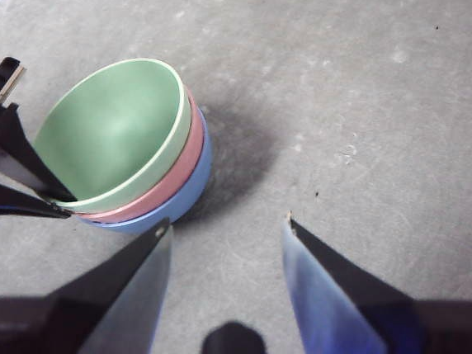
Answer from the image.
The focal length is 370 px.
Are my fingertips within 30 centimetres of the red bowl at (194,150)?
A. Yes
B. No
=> A.
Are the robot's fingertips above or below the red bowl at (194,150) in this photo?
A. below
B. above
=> A.
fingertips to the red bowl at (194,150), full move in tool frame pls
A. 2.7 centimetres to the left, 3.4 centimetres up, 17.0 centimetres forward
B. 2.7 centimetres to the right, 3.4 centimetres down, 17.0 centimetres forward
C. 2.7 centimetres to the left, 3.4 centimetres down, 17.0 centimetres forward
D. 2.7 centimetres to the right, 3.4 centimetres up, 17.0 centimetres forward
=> C.
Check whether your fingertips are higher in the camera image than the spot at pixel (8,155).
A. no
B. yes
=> A.
